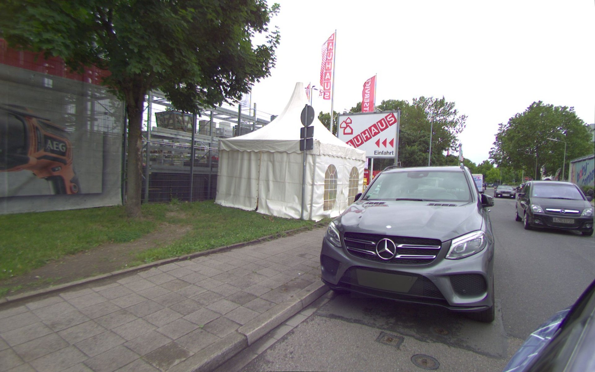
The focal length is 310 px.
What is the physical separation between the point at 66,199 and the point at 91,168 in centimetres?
99

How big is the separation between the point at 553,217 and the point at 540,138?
80882mm

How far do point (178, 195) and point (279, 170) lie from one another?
404 cm

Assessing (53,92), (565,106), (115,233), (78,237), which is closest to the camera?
(78,237)

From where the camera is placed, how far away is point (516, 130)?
75.4 m

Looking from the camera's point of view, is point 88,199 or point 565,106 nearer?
point 88,199

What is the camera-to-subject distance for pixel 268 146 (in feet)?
32.6

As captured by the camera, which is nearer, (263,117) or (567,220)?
(567,220)

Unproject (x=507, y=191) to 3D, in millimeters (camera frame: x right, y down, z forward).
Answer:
(21648, 909, 31133)

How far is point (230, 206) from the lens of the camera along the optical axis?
10.3 meters

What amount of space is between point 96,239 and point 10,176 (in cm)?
370

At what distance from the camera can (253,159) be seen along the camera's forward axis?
10305 mm

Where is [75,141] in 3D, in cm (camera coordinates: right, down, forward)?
(-574, -104, 811)

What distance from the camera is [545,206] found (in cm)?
946

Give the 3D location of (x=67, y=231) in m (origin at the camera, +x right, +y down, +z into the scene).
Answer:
(-4.11, 0.86, 5.60)

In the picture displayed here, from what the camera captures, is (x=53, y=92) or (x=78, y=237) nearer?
(x=78, y=237)

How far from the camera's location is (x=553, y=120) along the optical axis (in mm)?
71490

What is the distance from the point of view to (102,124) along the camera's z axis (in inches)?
341

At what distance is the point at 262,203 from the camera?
1002 cm

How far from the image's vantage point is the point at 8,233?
533cm

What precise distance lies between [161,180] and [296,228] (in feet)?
17.5

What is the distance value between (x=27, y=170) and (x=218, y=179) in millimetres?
5256

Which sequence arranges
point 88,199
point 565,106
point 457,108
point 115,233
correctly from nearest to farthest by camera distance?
1. point 115,233
2. point 88,199
3. point 457,108
4. point 565,106
